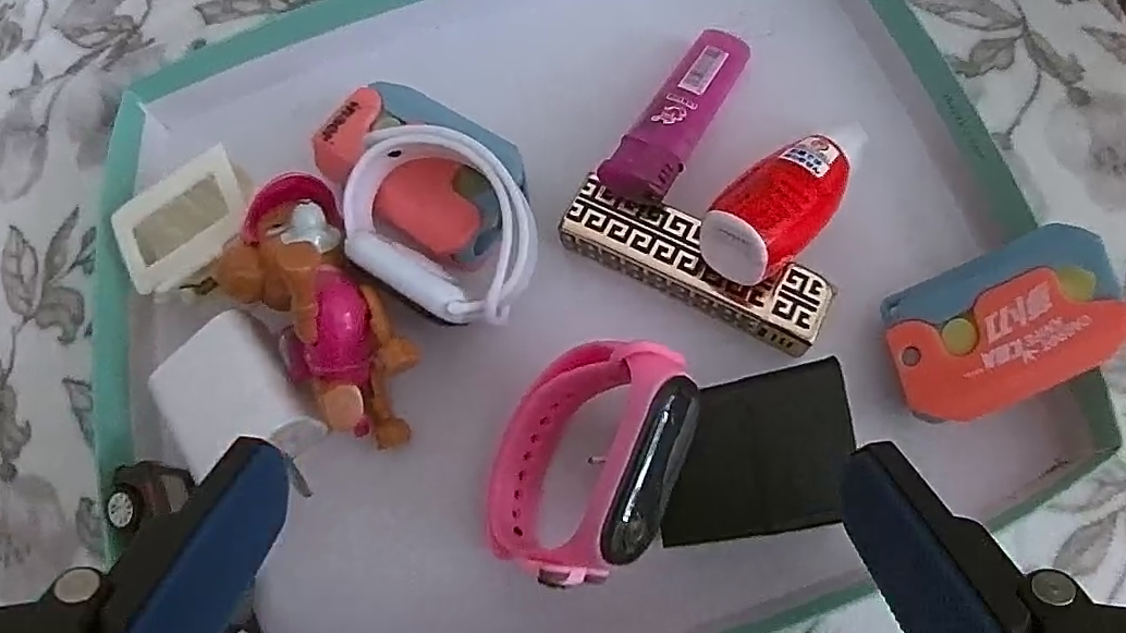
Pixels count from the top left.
width of the red bottle at (779, 204)? (in metres) -> 0.026
How much distance separates the camera from the red bottle at (779, 204)? (in metres) -> 0.166
how far away is the purple tube at (664, 135) from the red bottle at (779, 204)
(in metres) -> 0.042
Along the viewing direction, how far away is the purple tube at (664, 135)? (in metres) -> 0.192
